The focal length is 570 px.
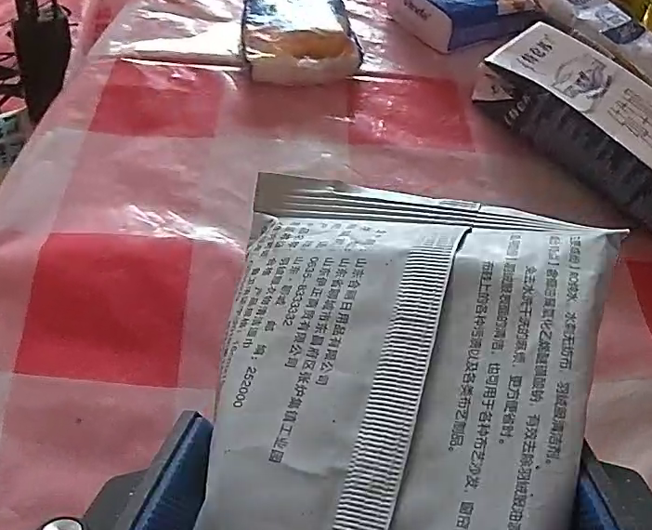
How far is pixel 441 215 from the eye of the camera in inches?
4.95

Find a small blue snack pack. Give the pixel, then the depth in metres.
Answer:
(302, 41), 0.253 metres

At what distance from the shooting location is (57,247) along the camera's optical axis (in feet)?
0.617

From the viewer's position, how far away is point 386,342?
10.8 cm

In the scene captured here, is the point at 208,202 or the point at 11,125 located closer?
the point at 208,202

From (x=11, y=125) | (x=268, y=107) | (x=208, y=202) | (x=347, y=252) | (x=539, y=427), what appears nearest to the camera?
(x=539, y=427)

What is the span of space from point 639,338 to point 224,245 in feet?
0.516

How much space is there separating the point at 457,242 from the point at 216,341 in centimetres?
9.1

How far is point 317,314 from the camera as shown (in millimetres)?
115

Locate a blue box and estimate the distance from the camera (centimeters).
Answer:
[456,11], 27.4 centimeters

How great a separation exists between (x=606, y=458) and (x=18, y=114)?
39.3 centimetres

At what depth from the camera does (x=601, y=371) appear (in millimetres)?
181

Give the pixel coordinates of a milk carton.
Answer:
[612,139]

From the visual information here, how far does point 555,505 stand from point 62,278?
0.165m

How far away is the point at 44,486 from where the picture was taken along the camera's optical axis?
0.142 m

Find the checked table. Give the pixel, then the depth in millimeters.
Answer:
(102,314), 177 millimeters

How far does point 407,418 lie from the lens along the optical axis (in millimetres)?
99

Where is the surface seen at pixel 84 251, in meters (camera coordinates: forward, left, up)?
(0.189, 0.086, 0.005)

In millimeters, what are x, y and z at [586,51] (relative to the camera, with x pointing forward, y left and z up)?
(248, -127, 107)

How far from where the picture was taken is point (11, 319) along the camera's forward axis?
0.561 ft

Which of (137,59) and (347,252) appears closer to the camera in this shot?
(347,252)

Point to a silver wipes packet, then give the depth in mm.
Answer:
(391, 473), 94 mm
